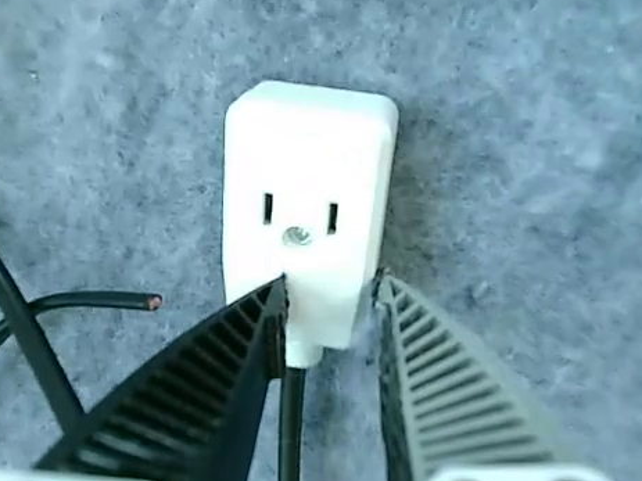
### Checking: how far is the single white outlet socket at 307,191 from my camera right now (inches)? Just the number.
4.5

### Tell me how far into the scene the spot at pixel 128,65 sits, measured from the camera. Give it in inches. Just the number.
5.0

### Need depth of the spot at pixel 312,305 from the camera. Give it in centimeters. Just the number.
12.7

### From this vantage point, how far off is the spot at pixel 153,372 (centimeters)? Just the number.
9.8

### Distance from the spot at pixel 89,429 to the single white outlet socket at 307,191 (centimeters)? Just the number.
5.4

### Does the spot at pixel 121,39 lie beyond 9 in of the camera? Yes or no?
no

